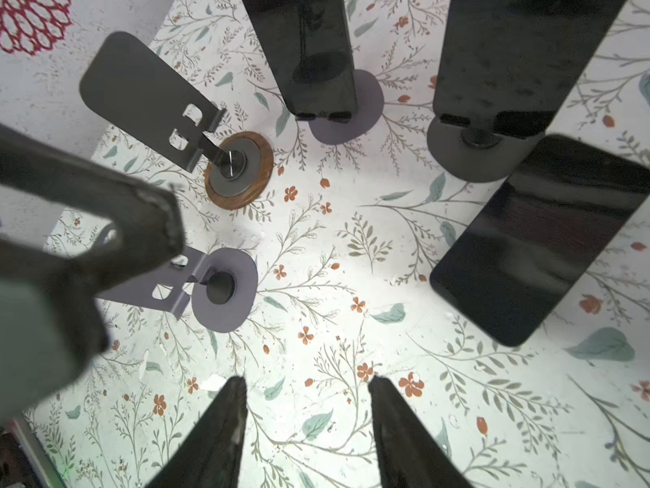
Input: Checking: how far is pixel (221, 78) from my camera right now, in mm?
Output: 372 mm
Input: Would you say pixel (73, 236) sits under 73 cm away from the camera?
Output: yes
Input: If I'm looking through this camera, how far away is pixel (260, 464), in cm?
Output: 23.5 cm
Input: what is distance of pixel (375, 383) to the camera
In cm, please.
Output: 9.3 cm
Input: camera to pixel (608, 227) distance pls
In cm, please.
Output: 19.8 cm
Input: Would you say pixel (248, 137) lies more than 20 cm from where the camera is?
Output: yes
